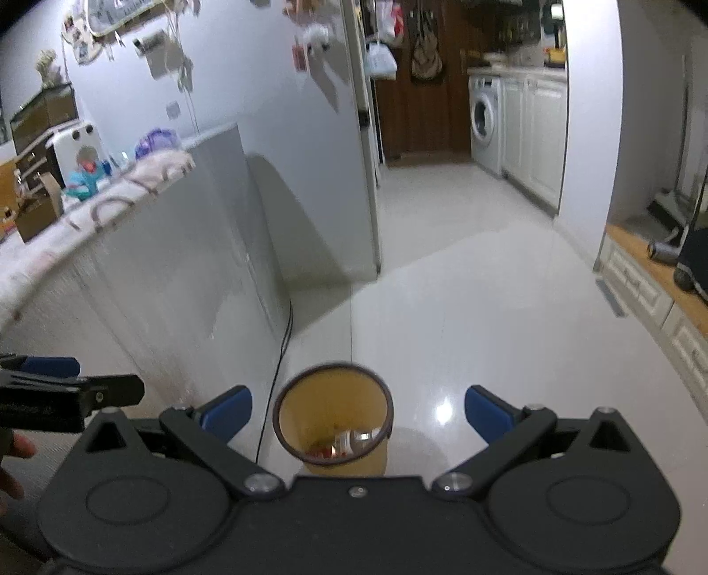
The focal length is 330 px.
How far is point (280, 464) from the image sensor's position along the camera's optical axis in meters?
0.802

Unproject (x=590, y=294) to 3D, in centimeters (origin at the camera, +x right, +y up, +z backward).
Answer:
(98.4, 5.2, -116.5)

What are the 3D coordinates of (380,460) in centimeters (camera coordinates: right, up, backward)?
(4.3, -34.7, -68.5)

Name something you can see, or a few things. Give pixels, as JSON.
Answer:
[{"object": "low wooden shelf", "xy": [654, 271]}, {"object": "black cable", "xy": [279, 362]}]

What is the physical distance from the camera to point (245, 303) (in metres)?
0.860

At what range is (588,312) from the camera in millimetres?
1086

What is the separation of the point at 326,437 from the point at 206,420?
2.600 ft

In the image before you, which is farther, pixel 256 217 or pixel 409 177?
pixel 409 177

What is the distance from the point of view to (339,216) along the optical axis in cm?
123.2

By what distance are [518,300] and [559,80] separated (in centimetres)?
121.5

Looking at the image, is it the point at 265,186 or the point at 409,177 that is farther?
the point at 409,177

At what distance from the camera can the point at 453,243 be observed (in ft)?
5.240

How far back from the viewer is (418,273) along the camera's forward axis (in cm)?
142.1

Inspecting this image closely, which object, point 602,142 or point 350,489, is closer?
point 350,489

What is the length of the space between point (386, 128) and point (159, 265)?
9.525ft

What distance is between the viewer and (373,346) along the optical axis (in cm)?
111.3

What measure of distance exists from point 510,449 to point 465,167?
2.990m

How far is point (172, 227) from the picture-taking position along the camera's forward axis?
1.732 ft
